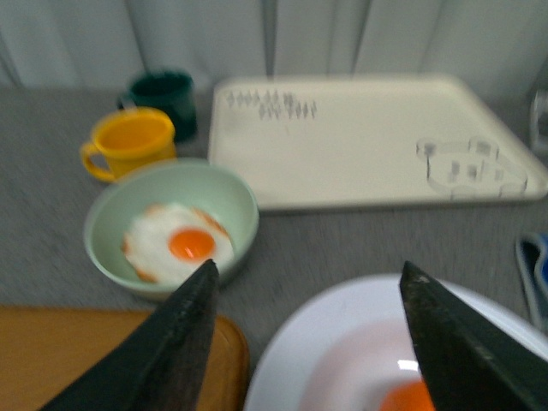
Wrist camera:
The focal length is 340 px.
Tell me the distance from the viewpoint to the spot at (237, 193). 30.8 cm
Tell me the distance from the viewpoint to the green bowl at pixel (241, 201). 30.4 cm
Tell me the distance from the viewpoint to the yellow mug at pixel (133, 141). 36.7 cm
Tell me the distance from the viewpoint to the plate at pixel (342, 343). 24.0 cm
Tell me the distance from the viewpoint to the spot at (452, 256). 32.6 cm
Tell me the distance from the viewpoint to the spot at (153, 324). 7.2 cm
